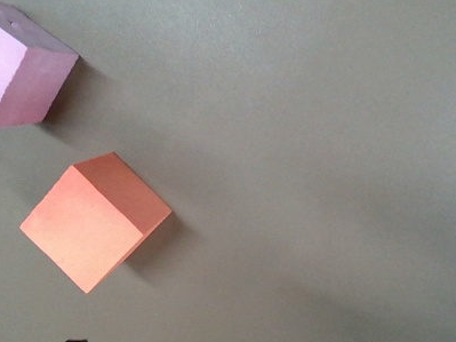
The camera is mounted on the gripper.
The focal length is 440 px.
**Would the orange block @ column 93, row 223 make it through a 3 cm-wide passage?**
No

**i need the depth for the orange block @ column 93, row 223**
0.275 m

